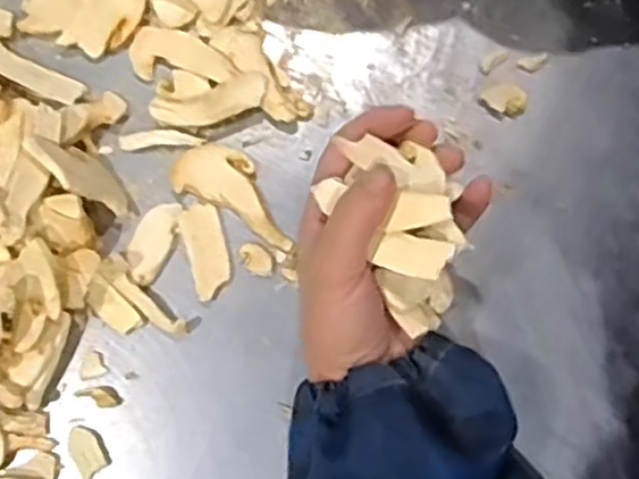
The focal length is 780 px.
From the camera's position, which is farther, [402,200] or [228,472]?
[228,472]

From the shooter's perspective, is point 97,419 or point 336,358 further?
point 97,419

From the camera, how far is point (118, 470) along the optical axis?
0.391 meters

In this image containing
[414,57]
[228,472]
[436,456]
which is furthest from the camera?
[414,57]

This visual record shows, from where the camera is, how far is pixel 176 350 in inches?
15.86

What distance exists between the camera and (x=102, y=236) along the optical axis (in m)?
0.410

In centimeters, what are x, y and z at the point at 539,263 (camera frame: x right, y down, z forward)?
(11.5, 1.3, 40.4)

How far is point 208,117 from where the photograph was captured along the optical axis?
41.4 centimetres

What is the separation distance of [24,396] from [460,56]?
0.288 meters

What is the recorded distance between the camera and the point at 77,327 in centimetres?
40.4

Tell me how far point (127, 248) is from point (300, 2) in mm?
166

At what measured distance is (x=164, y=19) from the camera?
0.433m

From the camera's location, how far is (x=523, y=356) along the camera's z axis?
39.8 centimetres

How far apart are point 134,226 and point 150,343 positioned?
0.204 feet

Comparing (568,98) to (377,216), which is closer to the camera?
(377,216)

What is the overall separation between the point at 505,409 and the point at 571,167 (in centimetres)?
15.0

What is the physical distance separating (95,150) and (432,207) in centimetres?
19.9

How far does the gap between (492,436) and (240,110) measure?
0.692 feet

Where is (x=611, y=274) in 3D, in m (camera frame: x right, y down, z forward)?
(0.152, 0.018, 0.401)

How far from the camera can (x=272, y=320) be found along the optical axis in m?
0.403

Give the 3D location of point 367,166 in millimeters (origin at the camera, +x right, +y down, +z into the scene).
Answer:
(20, -31, 324)

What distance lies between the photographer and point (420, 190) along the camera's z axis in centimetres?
32.9

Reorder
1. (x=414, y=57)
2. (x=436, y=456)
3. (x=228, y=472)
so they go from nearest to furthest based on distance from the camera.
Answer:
(x=436, y=456) < (x=228, y=472) < (x=414, y=57)
